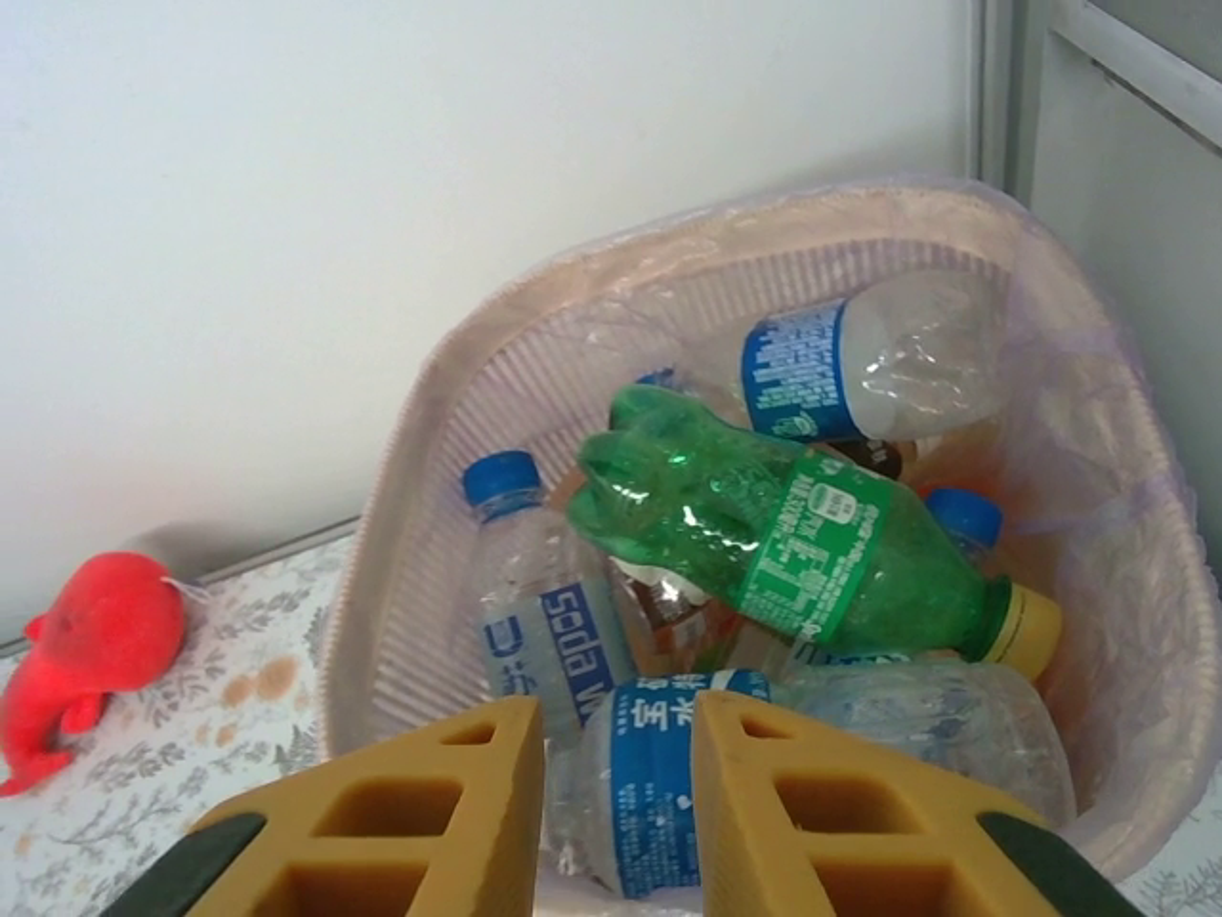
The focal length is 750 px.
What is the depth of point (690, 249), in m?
0.312
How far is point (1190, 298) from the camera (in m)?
0.472
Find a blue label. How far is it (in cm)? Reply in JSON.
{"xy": [791, 352], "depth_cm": 28.8}
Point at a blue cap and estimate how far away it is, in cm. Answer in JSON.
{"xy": [503, 472], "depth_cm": 31.3}
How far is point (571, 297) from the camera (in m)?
0.332
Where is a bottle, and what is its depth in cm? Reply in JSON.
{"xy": [816, 545], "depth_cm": 22.8}
